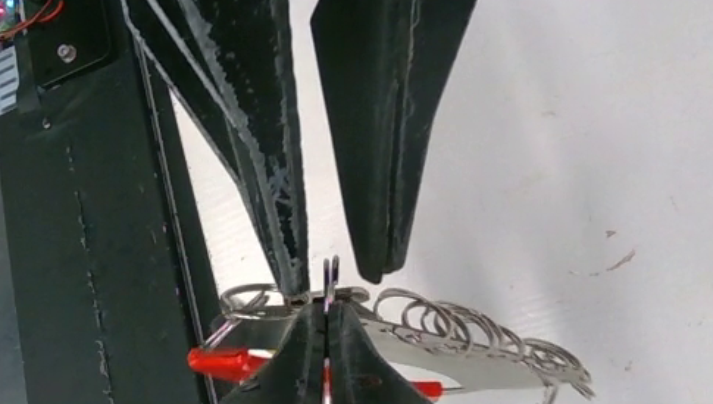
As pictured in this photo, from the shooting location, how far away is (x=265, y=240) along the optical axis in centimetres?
14.1

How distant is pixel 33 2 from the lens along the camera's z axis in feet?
1.633

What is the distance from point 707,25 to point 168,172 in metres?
0.344

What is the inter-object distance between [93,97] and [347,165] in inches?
15.25

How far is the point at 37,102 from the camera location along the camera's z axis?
1.580ft

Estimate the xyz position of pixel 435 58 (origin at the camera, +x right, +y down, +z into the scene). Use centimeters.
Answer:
(1.4, -2.6, 11.7)

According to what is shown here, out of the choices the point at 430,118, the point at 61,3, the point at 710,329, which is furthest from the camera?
the point at 61,3

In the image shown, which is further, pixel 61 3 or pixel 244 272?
pixel 61 3

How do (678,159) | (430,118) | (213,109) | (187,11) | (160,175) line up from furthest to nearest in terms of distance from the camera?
1. (160,175)
2. (678,159)
3. (213,109)
4. (430,118)
5. (187,11)

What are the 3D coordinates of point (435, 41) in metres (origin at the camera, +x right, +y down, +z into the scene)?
(0.014, -0.028, 0.116)

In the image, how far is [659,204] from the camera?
34.9cm

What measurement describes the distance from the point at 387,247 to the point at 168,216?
31.9 centimetres

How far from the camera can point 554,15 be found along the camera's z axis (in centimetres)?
39.3

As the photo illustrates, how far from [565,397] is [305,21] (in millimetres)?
287

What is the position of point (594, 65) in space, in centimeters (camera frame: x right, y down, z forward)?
(13.8, -7.9, 37.9)

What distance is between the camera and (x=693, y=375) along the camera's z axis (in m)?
0.323

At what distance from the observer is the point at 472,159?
1.254ft

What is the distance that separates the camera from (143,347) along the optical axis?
0.406 m

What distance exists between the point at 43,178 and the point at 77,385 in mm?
156

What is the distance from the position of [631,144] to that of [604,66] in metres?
0.050

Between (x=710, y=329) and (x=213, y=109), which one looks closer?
(x=213, y=109)

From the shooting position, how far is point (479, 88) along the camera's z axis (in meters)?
0.393

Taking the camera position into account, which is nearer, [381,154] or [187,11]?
[187,11]
